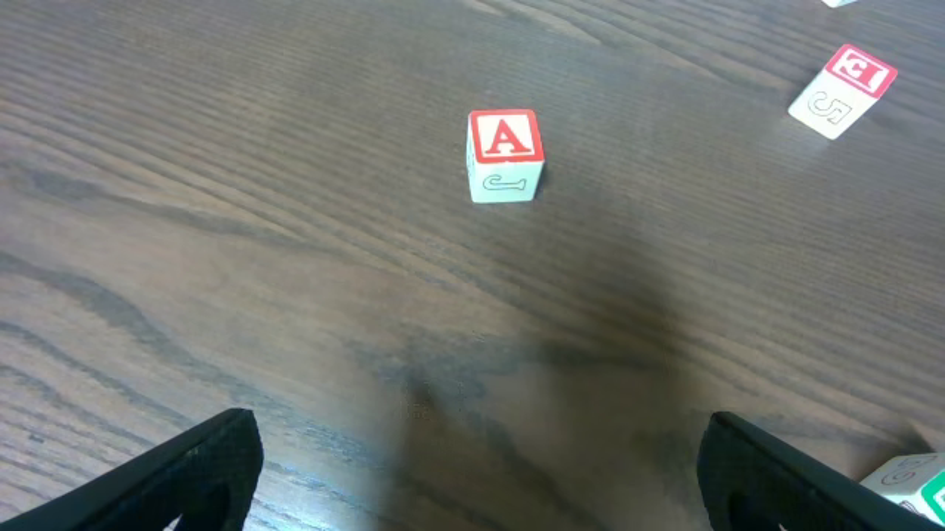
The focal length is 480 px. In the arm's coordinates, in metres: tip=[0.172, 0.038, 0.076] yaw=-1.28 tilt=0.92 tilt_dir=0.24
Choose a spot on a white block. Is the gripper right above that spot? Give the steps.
White block: pixel (504, 139)
Going straight down, the gripper lands at: (456, 466)
Error right in the image ≈ 0.016 m
Error up in the image ≈ 0.129 m
Image right, in the arm's axes = (cos(yaw), sin(yaw)) = (cos(-1.28), sin(-1.28)) = (0.287, -0.958)
Image up, in the arm's axes = (-sin(yaw), cos(yaw)) = (0.958, 0.287)
Move = error right × image right + error up × image up = 0.016 × (0.287, -0.958) + 0.129 × (0.958, 0.287) = (0.128, 0.022) m
Goal = tip + move = (0.172, 0.038) + (0.128, 0.022) = (0.300, 0.060) m
Distance to move = √(0.128² + 0.022²) = 0.130 m
Lined up (within 0.02 m)? 0.130 ≥ 0.02, so no
